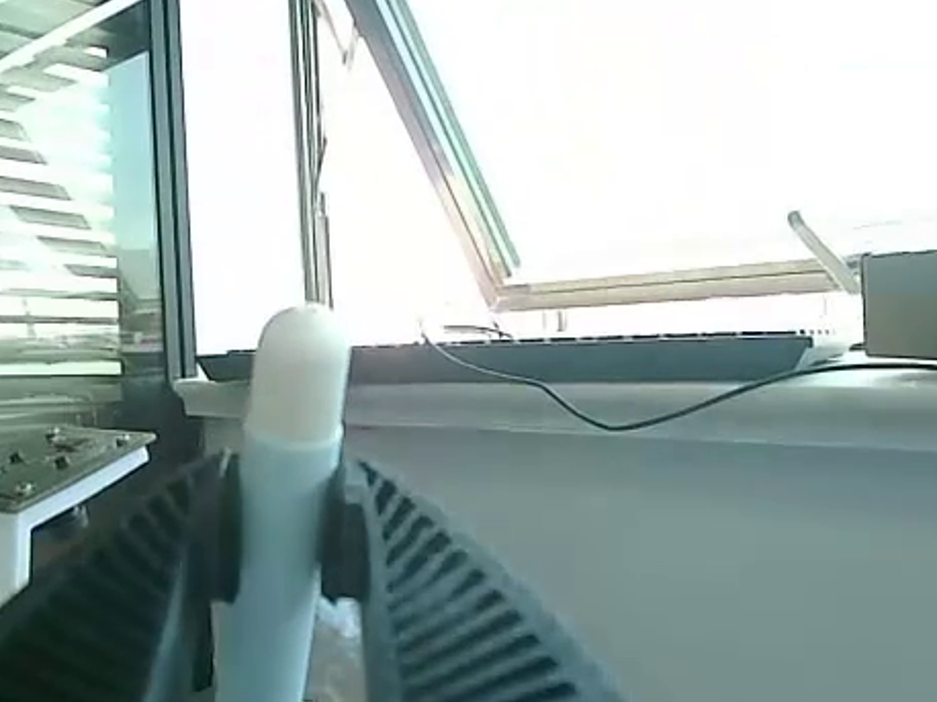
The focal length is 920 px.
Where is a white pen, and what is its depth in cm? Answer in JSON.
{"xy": [283, 484], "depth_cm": 12.0}
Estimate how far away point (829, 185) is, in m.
0.775
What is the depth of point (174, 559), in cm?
10.3
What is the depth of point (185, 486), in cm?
11.7
